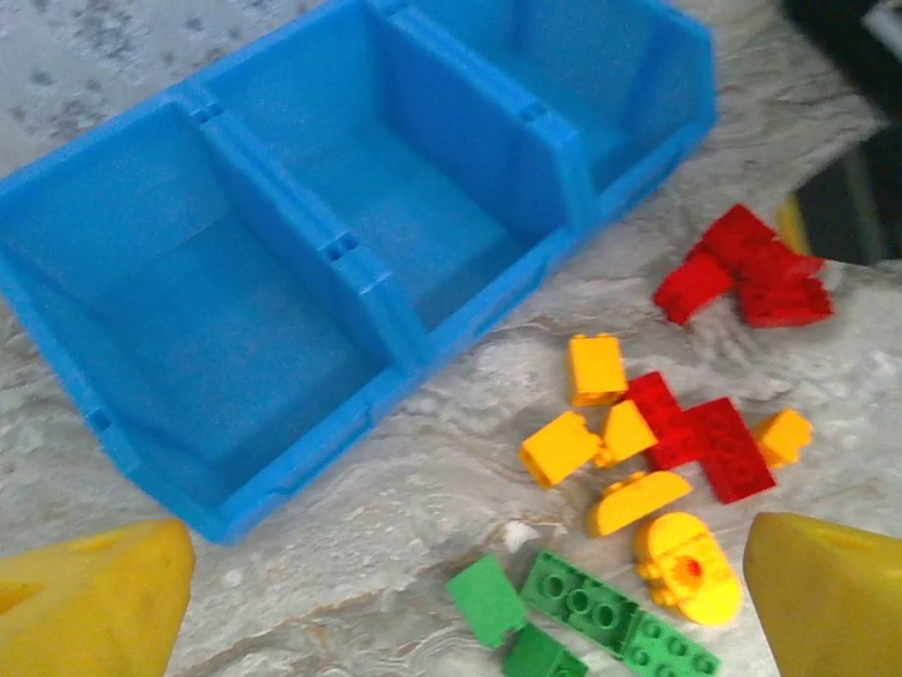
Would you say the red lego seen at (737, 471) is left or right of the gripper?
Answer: Going by the photo, right.
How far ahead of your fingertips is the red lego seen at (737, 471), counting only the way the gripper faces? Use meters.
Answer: 0.216 m in the pointing direction.
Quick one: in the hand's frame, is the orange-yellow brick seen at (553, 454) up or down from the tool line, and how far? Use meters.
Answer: The gripper should go 0.141 m down.
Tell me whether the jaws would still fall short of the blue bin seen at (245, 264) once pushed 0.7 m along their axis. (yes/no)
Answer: No.
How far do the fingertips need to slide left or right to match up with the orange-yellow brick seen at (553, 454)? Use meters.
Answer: Probably 0.055 m to the right.
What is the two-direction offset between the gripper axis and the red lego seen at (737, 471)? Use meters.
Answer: The in-plane displacement from the gripper axis to the red lego seen at (737, 471) amounts to 0.176 m to the right and 0.158 m down.
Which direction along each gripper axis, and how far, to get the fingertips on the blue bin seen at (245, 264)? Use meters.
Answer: Move 0.168 m to the left, 0.059 m down and 0.336 m forward.
